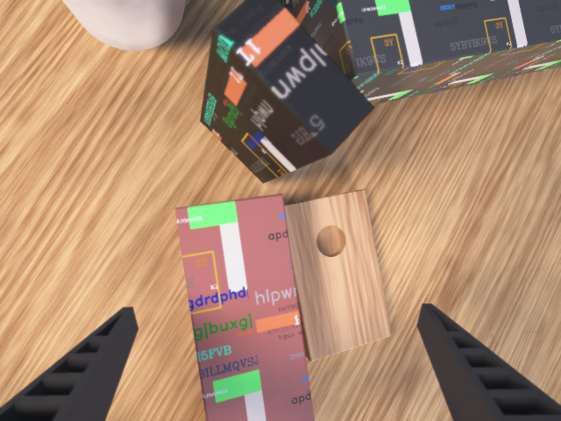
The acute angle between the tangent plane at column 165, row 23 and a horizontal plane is 84°.
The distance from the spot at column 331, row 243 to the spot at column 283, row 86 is 4.4 inches.
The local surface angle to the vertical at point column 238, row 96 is 0°.
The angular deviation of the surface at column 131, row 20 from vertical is 6°.
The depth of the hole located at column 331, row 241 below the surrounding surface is 0.2 inches.
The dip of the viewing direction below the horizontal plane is 75°.
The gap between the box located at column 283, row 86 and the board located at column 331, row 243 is 0.5 inches.
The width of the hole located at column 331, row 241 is 0.6 inches.
